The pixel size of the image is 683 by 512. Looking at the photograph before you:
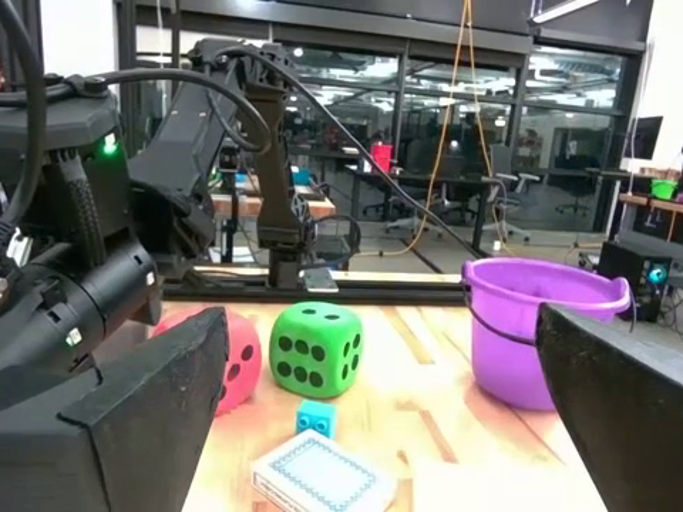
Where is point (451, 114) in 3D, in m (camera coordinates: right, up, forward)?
(1.102, 1.415, 4.602)

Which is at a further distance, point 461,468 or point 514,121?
point 514,121

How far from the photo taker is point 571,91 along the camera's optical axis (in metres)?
4.777

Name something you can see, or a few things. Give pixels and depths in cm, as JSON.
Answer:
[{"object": "small blue brick", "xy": [315, 417], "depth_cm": 39.7}]

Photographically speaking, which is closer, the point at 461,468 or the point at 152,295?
the point at 152,295

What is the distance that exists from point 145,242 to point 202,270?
1.645ft

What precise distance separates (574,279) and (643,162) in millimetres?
3672

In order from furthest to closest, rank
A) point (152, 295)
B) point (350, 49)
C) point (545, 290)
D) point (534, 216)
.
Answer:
1. point (534, 216)
2. point (350, 49)
3. point (545, 290)
4. point (152, 295)

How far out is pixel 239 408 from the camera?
453 mm

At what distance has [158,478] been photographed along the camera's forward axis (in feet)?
0.249

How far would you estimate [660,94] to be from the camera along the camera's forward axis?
12.484ft

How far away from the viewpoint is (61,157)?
0.700 ft

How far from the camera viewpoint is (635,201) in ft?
10.662

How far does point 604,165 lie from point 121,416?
5.740 m

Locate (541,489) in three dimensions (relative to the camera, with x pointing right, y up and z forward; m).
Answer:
(0.163, -0.190, 0.374)

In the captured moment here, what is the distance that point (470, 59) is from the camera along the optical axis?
14.921 ft

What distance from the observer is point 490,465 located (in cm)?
39.9

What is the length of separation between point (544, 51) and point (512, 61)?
1.193 feet
